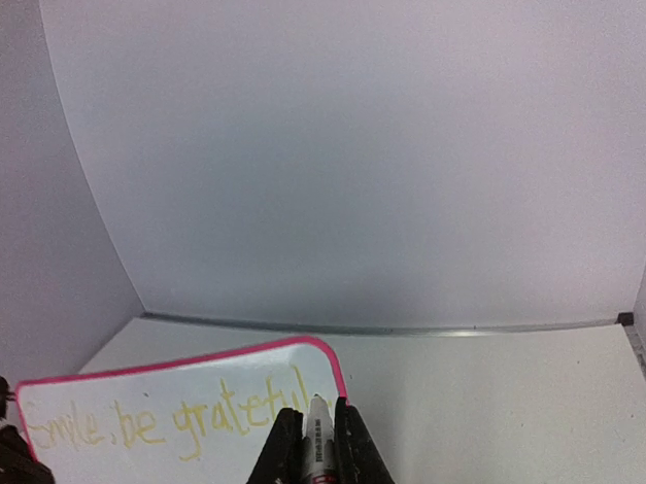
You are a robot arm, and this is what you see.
The distance separating the white marker near (319, 434) and pixel (415, 398) is roughly 44 cm.
Looking through the camera, the white marker near (319, 434) is about 8 cm away.
Between pixel (415, 398) and pixel (306, 454), the one closer to the camera is pixel (306, 454).
The segment joining pixel (72, 92) and pixel (306, 454) has a length of 90 cm.
The 3D distance between pixel (617, 126) and pixel (257, 274) comes to 67 cm.
Measured point to point, pixel (514, 320) and pixel (120, 360) are 82 cm apart.
